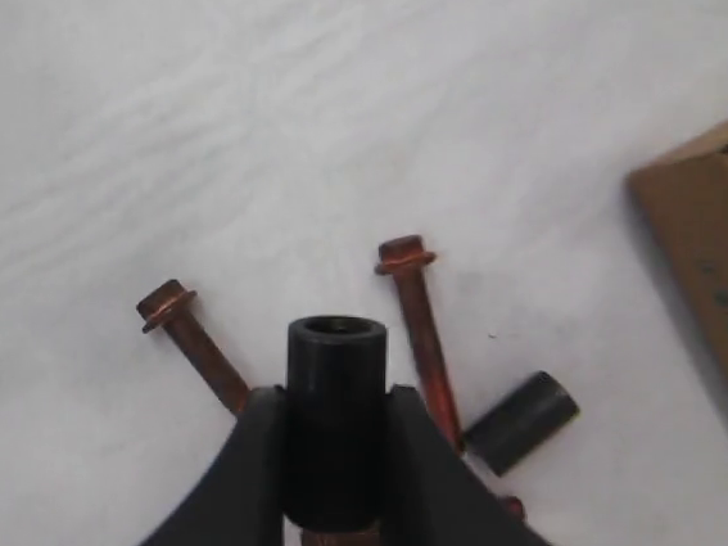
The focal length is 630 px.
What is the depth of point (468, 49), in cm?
19.8
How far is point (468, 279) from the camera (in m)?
0.202
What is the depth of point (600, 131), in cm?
19.9
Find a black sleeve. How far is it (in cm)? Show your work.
Location: (337, 356)
Edge pixels: (333, 532), (337, 315)
Apparent size = √((337 − 333)² + (532 − 315)²) = 217 px
True size ≈ 3.8 cm
Depth = focal length × true size ÷ apparent size = 630 × 3.8 ÷ 217 = 11.0 cm
